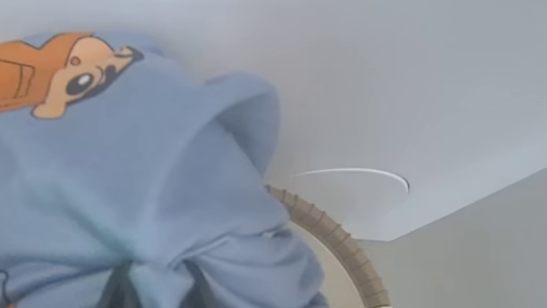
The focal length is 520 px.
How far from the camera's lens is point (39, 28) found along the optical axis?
0.513ft

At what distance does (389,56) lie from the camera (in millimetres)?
211

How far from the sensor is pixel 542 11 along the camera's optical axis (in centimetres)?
20.3

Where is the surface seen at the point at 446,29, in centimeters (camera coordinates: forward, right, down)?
(20.1, 6.0, -4.4)

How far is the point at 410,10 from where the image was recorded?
188mm

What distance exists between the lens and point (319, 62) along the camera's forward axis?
0.676 feet

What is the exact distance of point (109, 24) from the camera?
0.163 metres

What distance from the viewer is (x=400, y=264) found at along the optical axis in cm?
44.2

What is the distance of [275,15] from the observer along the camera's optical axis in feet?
0.577

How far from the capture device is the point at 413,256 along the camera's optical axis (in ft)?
1.486
